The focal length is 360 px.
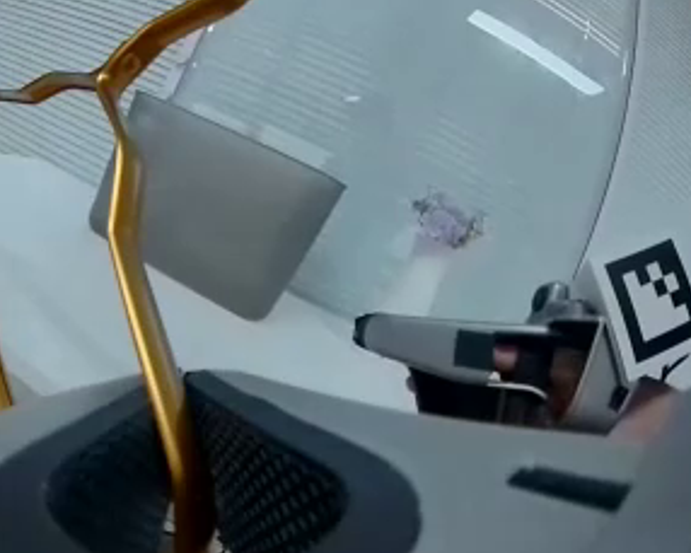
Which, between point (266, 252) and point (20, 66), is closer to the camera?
point (266, 252)

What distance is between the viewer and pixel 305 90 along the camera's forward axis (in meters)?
0.78

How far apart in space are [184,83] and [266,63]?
203 millimetres

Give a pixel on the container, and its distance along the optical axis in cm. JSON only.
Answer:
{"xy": [223, 208], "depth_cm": 48.5}

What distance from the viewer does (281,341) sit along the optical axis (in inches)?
21.04

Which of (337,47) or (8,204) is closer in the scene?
(8,204)

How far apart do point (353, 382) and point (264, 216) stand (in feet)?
0.88

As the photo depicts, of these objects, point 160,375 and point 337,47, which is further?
point 337,47

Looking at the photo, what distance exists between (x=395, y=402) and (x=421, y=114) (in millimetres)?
617

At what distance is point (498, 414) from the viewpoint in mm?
231

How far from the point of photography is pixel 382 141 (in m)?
0.83

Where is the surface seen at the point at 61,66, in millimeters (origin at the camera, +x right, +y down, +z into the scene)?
(-689, -536, 627)

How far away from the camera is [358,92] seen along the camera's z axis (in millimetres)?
800

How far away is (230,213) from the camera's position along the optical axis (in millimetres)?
489

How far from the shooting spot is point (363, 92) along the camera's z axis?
803 mm

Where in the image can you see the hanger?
[129, 189]

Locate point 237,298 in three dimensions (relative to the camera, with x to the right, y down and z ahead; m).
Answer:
(-0.151, 0.035, 0.520)

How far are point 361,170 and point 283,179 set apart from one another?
383 mm

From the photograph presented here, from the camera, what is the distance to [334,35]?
76.2 cm
